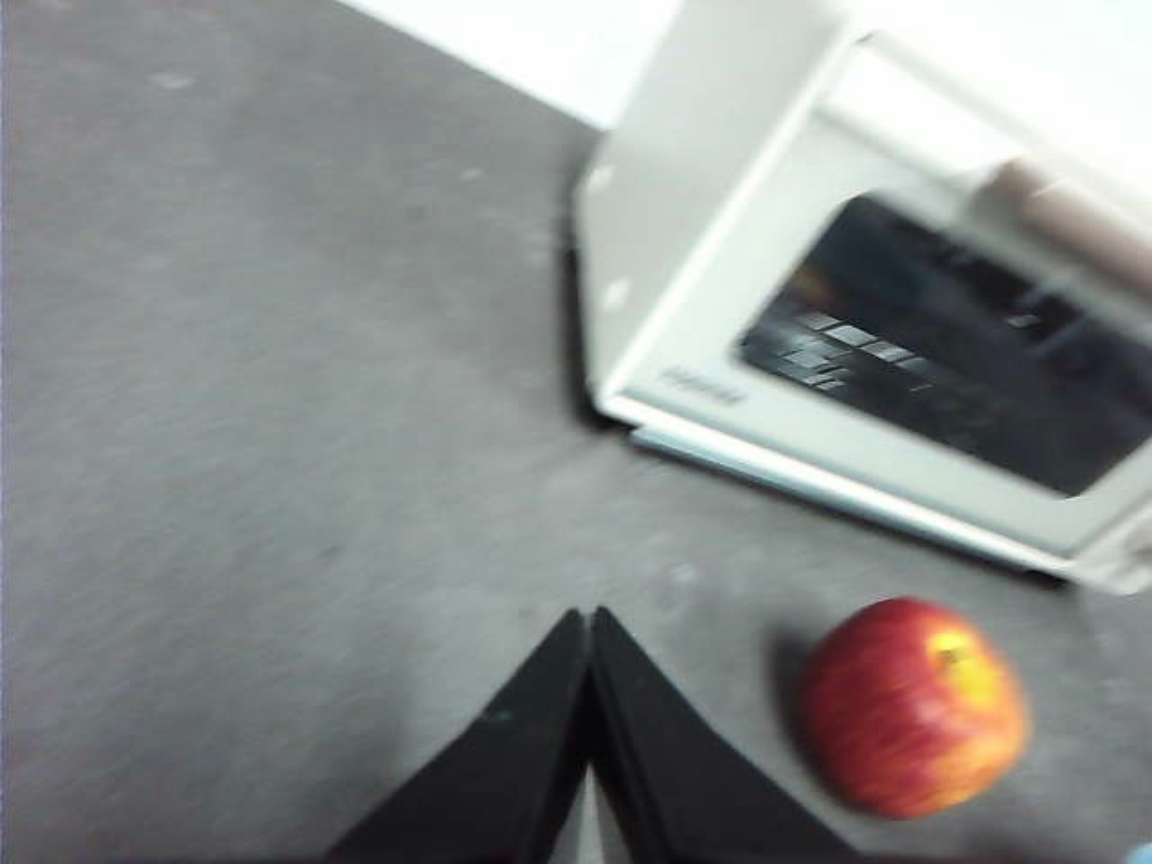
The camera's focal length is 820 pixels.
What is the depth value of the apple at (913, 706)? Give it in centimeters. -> Depth: 28.5 centimeters.
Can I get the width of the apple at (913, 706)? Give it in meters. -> 0.081 meters wide.
